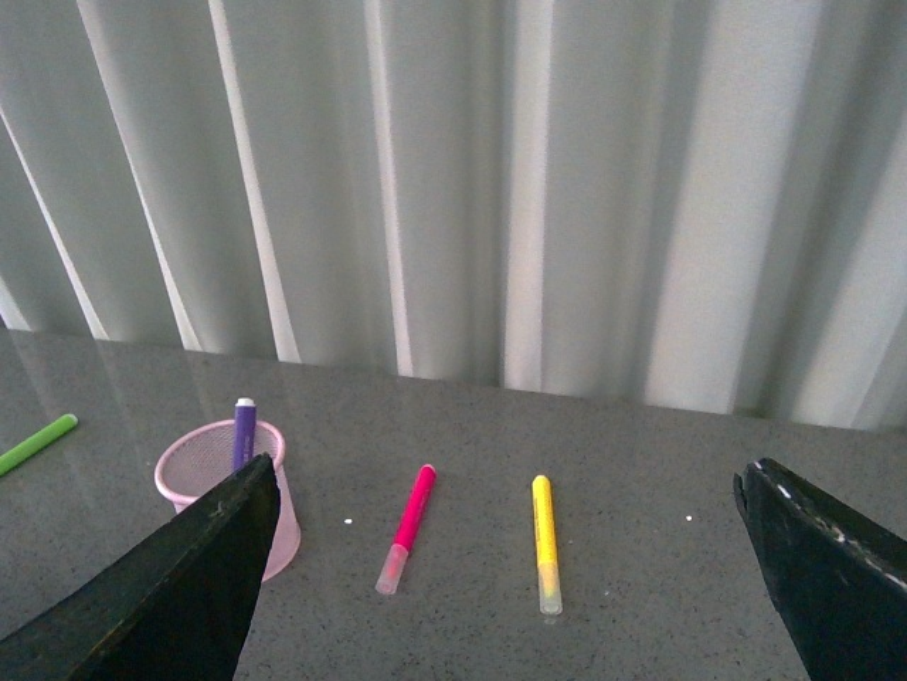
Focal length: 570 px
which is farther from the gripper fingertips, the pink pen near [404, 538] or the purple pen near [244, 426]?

pink pen

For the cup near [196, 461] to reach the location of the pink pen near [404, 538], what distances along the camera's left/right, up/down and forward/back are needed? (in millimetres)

right 159, down 68 and forward 26

